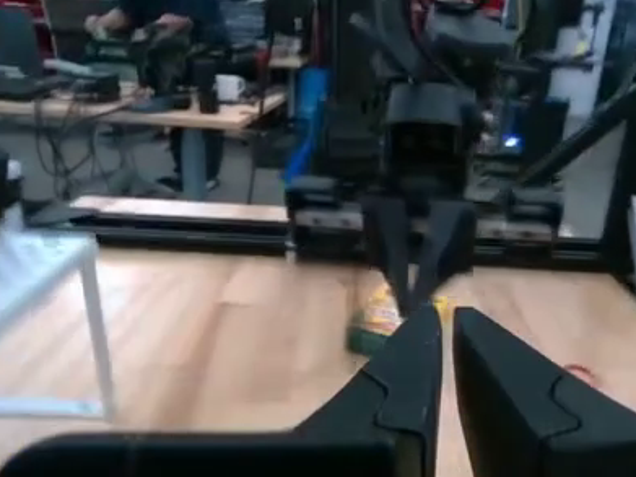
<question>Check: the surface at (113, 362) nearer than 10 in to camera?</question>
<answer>No</answer>
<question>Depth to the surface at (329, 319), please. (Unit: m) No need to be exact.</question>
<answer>0.53 m</answer>
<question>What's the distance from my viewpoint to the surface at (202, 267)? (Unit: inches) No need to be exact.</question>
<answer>25 in</answer>
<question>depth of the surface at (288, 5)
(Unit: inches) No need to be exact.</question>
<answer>147 in</answer>
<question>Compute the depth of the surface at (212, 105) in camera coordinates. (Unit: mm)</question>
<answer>1943 mm</answer>
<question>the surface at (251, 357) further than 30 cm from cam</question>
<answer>Yes</answer>
